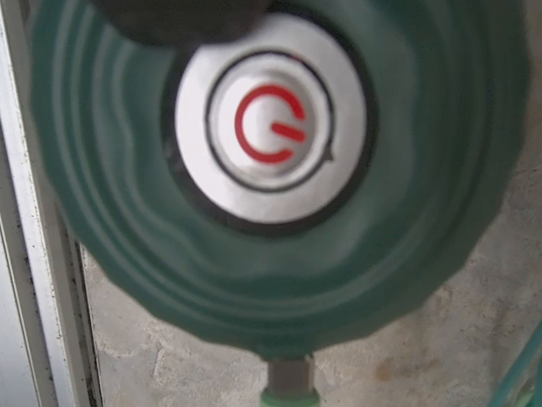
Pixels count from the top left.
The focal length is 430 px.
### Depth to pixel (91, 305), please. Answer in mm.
198mm

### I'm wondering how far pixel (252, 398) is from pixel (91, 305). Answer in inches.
3.4in

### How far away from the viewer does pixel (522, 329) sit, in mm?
186mm

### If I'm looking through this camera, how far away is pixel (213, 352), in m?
0.198m

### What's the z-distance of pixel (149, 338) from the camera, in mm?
200mm

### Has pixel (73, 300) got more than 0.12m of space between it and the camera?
yes

